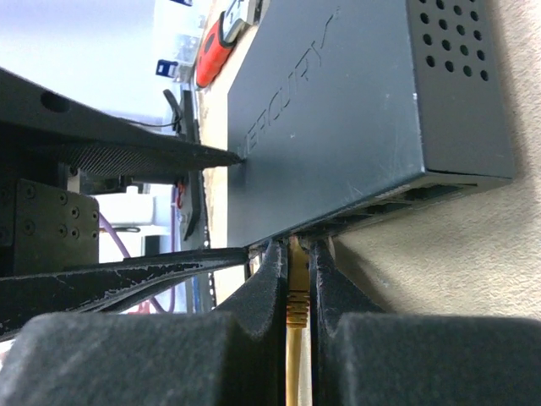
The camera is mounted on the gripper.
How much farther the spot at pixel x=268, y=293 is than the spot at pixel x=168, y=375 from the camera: 0.06 metres.
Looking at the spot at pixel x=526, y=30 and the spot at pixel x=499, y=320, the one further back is the spot at pixel x=526, y=30.
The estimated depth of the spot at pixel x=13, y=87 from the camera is 0.13 metres.
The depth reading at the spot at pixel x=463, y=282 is 0.09 metres.
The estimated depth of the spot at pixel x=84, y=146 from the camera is 0.15 metres.
